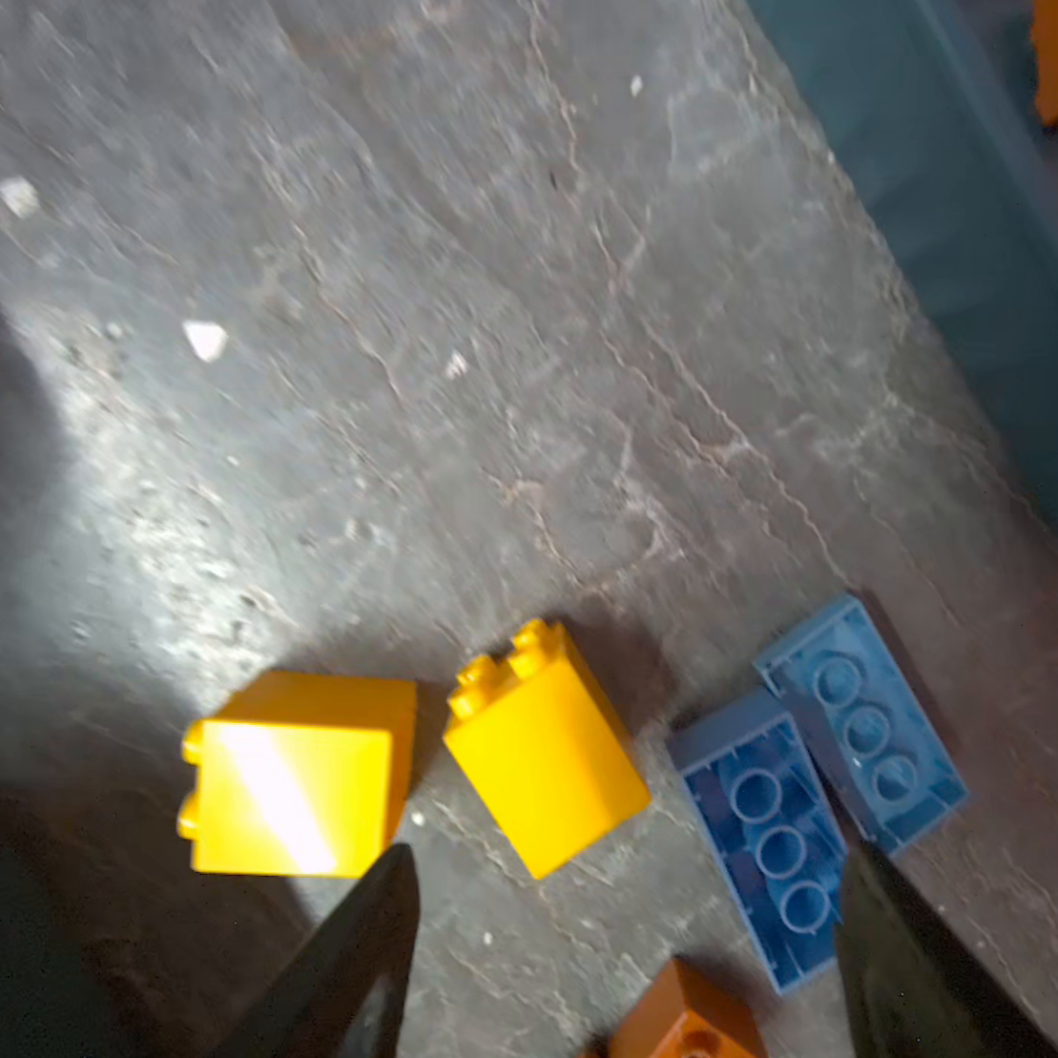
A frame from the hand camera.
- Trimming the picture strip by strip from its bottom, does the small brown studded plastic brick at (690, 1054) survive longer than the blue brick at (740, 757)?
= no
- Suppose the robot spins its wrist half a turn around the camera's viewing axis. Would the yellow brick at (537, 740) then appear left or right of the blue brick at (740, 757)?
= right
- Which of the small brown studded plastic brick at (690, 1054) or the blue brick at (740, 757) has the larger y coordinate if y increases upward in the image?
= the blue brick
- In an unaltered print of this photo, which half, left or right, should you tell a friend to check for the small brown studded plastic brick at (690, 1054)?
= right
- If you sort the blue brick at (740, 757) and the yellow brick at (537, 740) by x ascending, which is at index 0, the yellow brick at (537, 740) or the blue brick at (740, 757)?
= the yellow brick
